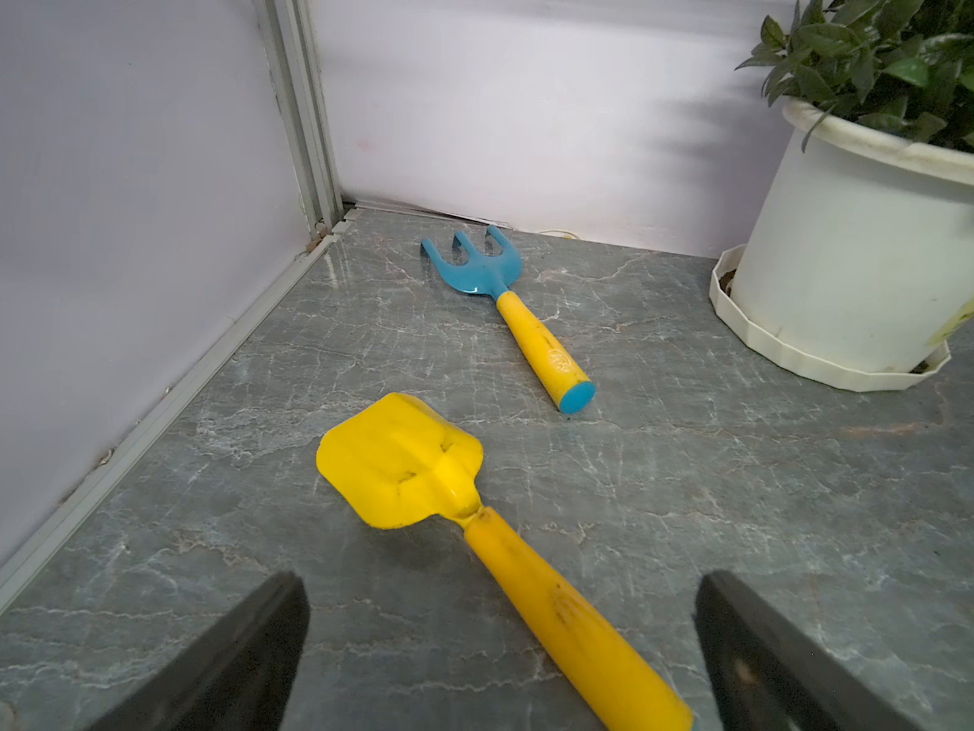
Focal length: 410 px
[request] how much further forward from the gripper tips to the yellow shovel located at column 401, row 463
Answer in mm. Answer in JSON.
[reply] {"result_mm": 95}
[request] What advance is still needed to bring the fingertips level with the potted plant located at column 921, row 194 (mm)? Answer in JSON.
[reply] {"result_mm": 156}
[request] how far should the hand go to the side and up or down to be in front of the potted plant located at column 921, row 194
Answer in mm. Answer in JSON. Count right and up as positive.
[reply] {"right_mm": 215, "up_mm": 65}
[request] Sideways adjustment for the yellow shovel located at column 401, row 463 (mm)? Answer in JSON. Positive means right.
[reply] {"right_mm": -45}
